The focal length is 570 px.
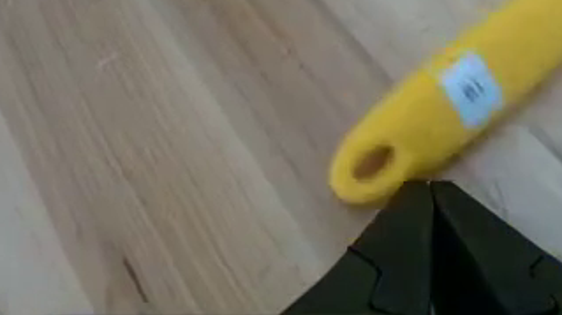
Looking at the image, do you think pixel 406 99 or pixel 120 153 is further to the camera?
pixel 120 153

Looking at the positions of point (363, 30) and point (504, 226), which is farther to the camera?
point (363, 30)

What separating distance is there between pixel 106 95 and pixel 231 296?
58mm

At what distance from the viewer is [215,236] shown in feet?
0.405

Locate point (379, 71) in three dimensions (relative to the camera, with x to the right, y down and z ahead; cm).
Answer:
(2.2, -1.9, 12.4)

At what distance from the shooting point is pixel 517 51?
10.2 centimetres

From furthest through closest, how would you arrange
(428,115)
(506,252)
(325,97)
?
(325,97) > (428,115) > (506,252)

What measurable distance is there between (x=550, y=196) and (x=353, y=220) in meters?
0.039

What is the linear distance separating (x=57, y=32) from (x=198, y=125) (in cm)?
5.0

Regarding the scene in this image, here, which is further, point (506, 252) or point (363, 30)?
point (363, 30)

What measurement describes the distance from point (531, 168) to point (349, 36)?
5.0cm

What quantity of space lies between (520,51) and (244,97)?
2.40 inches

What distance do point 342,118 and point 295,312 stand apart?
6.6 cm

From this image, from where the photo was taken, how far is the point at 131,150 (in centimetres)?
13.6

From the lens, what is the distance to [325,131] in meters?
0.123

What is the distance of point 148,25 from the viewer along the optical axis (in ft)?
0.479

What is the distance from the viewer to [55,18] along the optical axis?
155 mm

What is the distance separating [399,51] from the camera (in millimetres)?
124

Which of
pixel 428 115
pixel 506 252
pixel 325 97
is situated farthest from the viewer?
pixel 325 97

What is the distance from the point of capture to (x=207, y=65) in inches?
5.40

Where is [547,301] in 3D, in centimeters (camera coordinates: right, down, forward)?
(2.9, 1.6, 6.0)

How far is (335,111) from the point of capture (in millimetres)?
124

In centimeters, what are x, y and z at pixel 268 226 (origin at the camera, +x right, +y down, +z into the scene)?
(-0.2, 1.4, 12.1)
